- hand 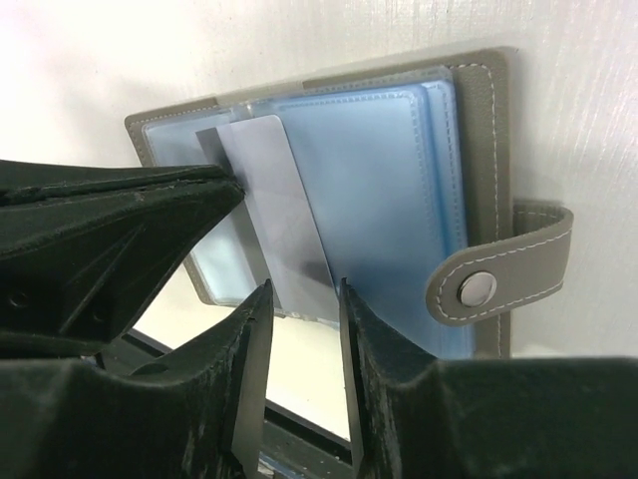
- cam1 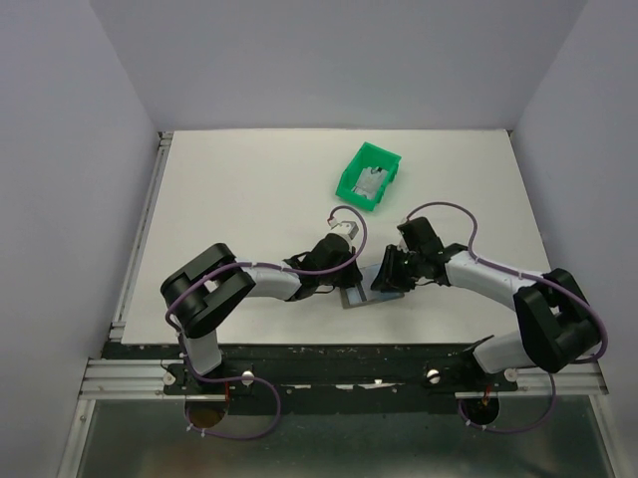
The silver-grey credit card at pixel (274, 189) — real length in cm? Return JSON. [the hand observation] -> {"answer_cm": 8.6}
